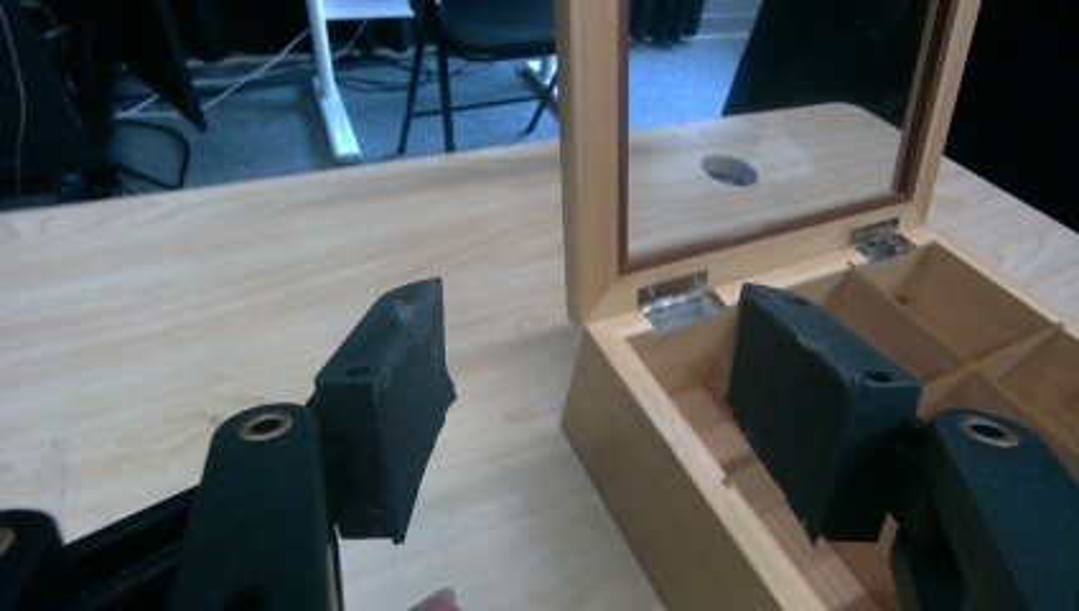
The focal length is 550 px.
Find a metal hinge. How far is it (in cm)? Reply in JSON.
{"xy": [675, 301], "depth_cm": 24.2}
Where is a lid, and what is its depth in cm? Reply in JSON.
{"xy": [731, 197], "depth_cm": 25.6}
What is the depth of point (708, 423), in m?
0.278
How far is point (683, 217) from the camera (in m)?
0.242
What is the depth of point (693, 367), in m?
0.271
